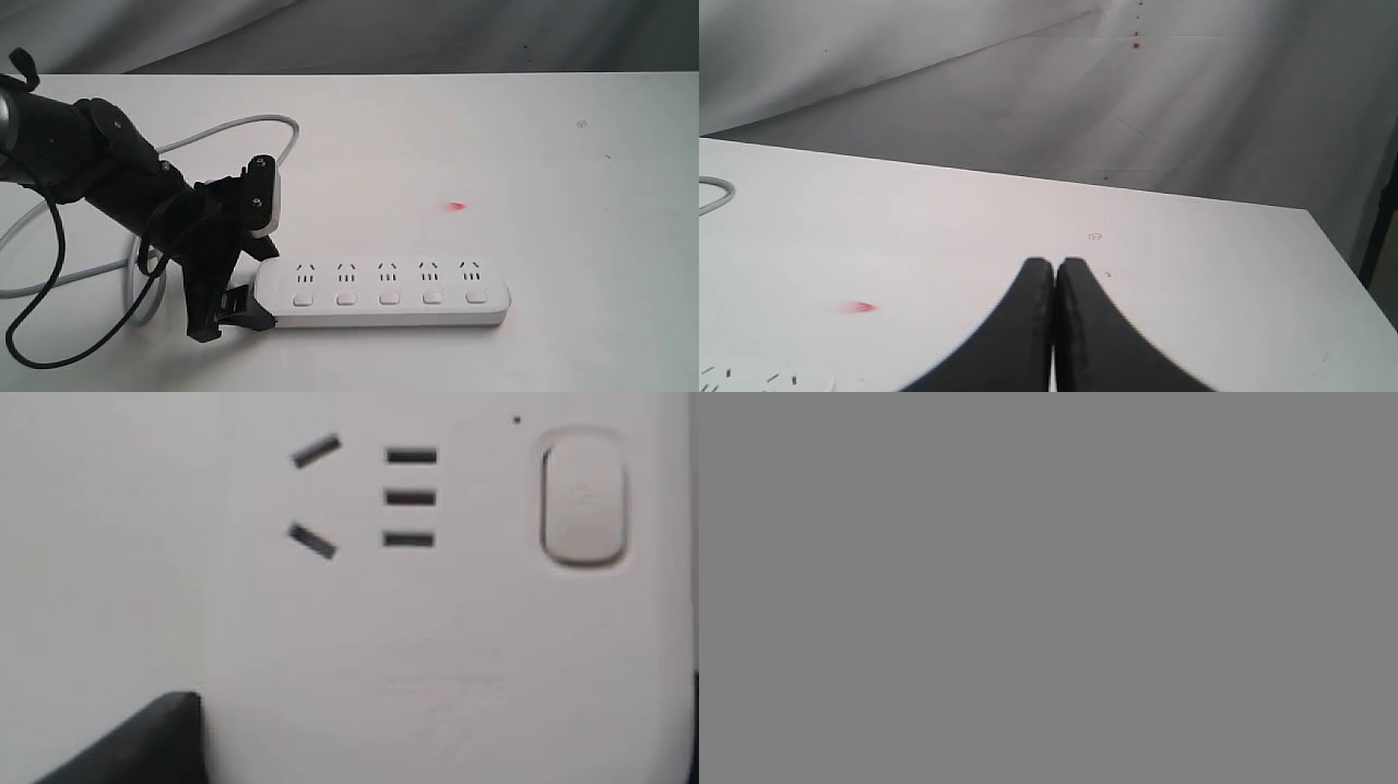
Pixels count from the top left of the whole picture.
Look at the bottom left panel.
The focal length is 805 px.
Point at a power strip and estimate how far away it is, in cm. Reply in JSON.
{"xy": [443, 584], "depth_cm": 11.2}
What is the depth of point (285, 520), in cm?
11.6
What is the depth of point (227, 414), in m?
0.121
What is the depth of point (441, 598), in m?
0.112
